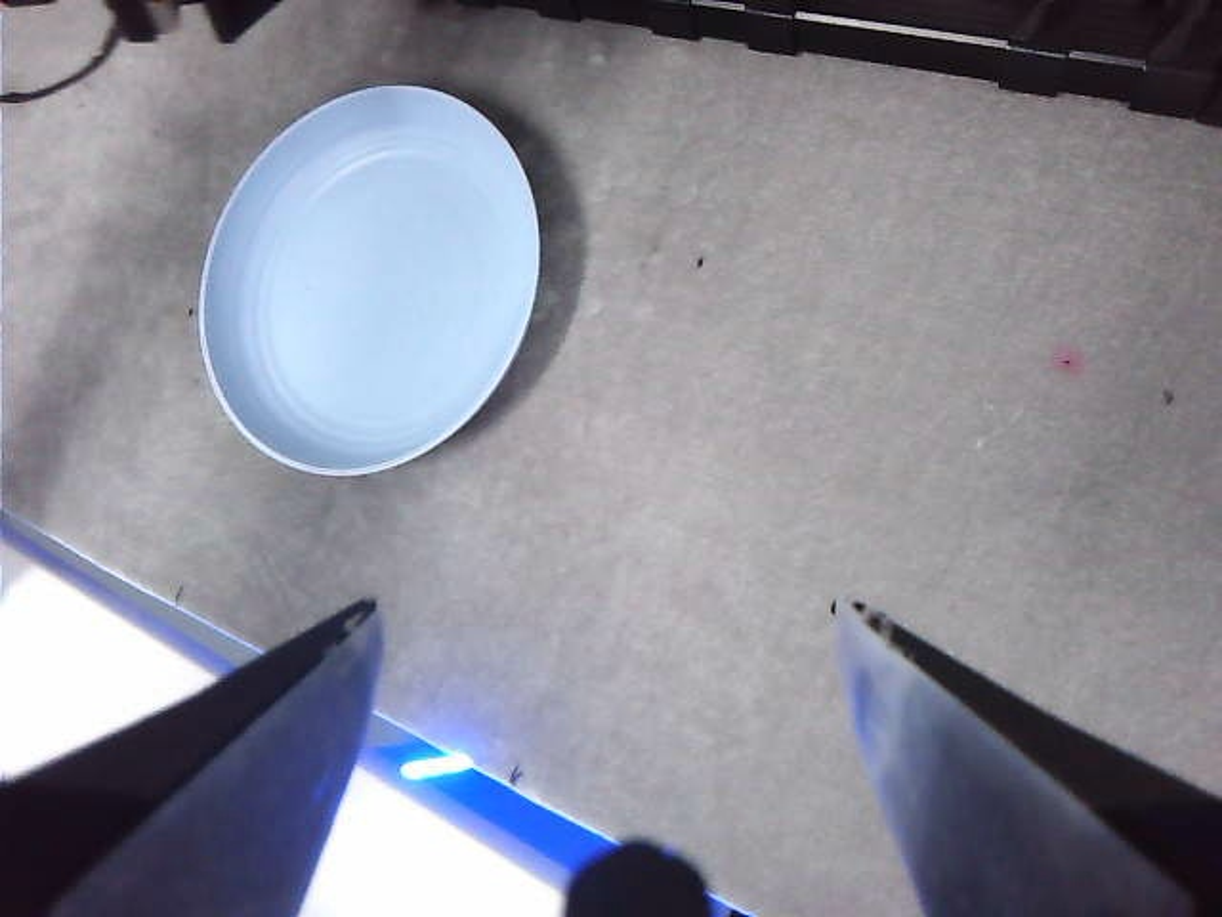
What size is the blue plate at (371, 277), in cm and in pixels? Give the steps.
Physical size ≈ 19.9 cm
Opposite edges: (266, 455), (473, 109)
Size in pixels = √((473 − 266)² + (455 − 109)²) = 403 px
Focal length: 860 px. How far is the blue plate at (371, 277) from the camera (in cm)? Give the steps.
Depth = focal length × physical size / size in pixels = 860 × 19.9 / 403 = 42.5 cm
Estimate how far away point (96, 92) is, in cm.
54.7
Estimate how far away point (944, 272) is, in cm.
35.9
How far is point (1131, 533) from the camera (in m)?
0.324
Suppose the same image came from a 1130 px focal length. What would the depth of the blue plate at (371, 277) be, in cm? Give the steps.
Depth = focal length × physical size / size in pixels = 1130 × 19.9 / 403 = 55.8 cm
